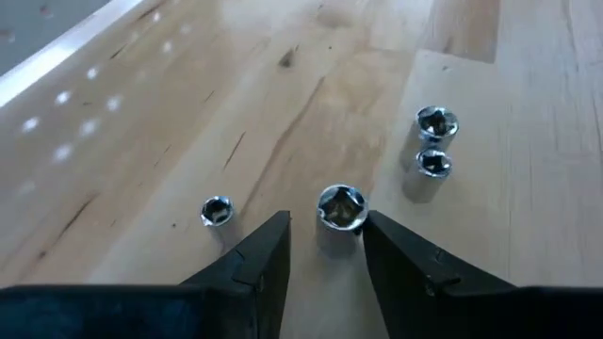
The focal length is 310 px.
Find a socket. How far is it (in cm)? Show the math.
Pixel: (341, 207)
Opposite edges: (317, 220), (364, 221)
Apparent span = sqrt((364 - 317)^2 + (221 - 220)^2) = 47 px
Actual span: about 1.5 cm
Depth = focal length * actual span / apparent span = 310 * 1.5 / 47 = 9.9 cm
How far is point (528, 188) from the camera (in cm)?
12.9
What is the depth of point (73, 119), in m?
0.16
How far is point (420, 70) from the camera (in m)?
0.17
